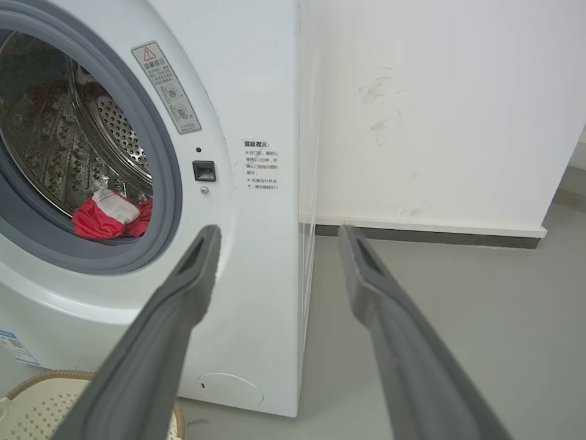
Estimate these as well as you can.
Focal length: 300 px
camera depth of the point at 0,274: 43.6 centimetres
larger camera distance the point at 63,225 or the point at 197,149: The point at 63,225
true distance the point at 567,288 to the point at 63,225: 116.1 centimetres
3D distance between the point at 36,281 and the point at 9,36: 35.2 centimetres
